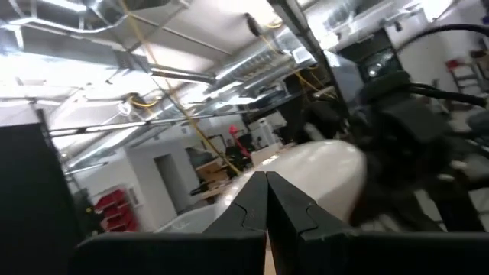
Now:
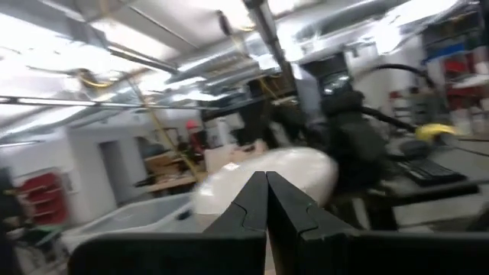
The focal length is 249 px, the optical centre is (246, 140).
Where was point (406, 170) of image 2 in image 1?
[478, 148]
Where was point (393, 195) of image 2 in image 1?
[465, 178]
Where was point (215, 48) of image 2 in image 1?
[247, 51]
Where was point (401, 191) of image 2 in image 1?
[473, 173]
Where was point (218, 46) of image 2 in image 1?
[250, 49]
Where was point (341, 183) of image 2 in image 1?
[391, 176]
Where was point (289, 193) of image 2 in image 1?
on the gripper
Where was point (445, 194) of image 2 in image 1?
out of view
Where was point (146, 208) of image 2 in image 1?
[200, 216]
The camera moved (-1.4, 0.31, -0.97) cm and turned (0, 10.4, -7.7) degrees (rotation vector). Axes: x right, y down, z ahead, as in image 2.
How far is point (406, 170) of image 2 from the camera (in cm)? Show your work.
In image 1: (478, 148)
Lens distortion: small
Corrected for the turn = (478, 148) rotated by (0, -10.4, 7.7) degrees = (403, 171)
Shift in x = 403 - 406 = -3 px, too small to triangulate
Depth ~ 104.3 cm
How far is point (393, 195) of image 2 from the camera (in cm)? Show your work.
In image 1: (465, 178)
Lens distortion: small
Corrected for the turn = (465, 178) rotated by (0, -10.4, 7.7) degrees = (389, 196)
Shift in x = 389 - 393 = -4 px, too small to triangulate
Depth ~ 90.6 cm
